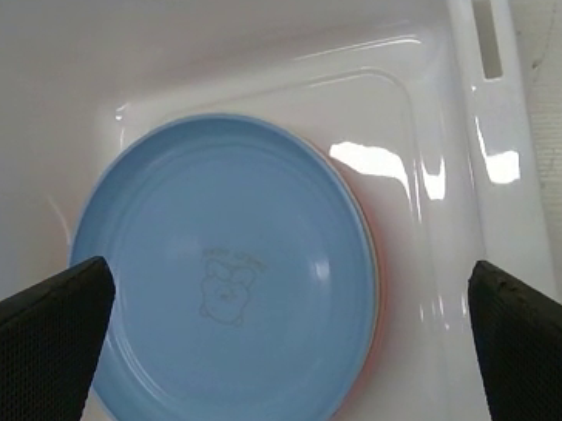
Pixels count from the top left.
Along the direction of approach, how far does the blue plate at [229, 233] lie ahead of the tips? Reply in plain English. About 5.0 in, forward only.
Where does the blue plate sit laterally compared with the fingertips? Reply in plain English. Should be 1.7 in left.
